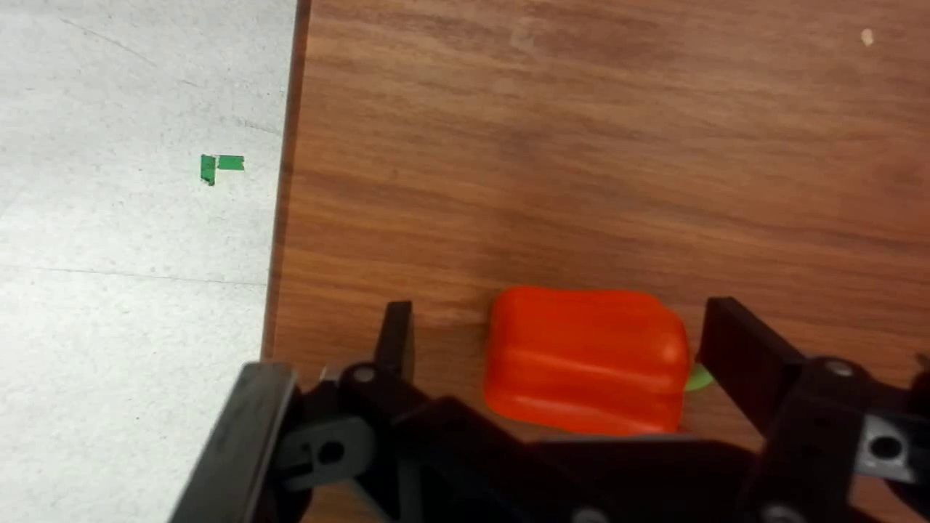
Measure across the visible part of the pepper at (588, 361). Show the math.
Actual size ≈ 6.0 cm
Edge pixels: (485, 357), (691, 366)
Apparent size = √((691 - 485)² + (366 - 357)²) = 206 px
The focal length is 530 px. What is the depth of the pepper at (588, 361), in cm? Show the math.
Depth = focal length × actual size / apparent size = 530 × 6.0 / 206 = 15.4 cm
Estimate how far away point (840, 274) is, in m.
0.19
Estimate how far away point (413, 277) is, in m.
0.18
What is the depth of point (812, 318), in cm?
19.3
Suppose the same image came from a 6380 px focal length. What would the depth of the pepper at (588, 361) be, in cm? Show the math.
Depth = focal length × actual size / apparent size = 6380 × 6.0 / 206 = 185.8 cm
